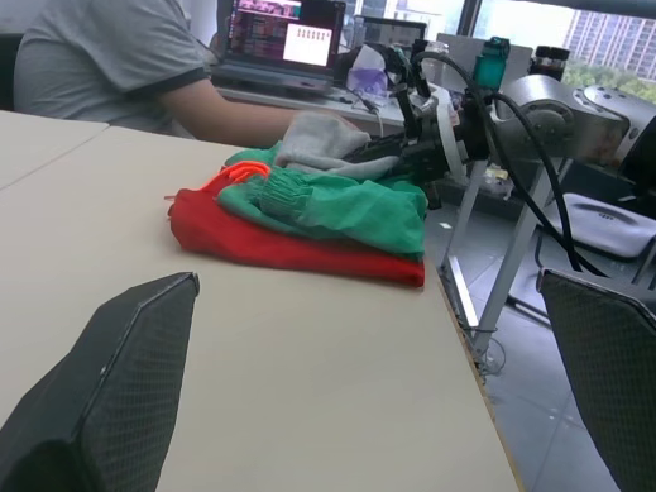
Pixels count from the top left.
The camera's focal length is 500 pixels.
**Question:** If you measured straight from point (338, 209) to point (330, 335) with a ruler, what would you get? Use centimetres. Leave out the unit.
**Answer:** 11.2

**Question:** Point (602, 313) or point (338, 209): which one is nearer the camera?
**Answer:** point (602, 313)

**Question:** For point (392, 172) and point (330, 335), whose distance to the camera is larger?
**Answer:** point (392, 172)

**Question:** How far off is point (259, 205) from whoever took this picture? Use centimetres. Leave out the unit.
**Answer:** 40.3

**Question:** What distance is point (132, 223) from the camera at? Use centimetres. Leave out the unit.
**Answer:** 42.2

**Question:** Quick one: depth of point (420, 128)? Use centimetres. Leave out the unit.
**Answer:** 44.0

